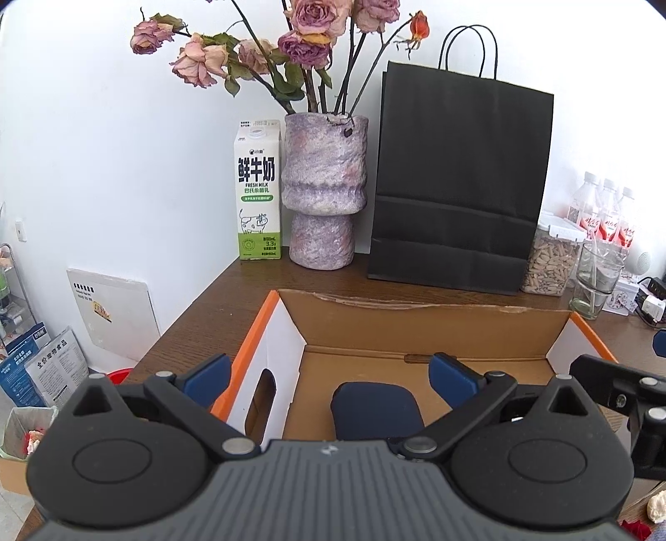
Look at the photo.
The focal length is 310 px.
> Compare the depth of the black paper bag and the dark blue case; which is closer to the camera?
the dark blue case
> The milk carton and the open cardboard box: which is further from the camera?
the milk carton
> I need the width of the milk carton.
approximately 72 millimetres
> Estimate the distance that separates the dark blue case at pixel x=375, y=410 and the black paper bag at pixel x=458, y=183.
approximately 333 millimetres
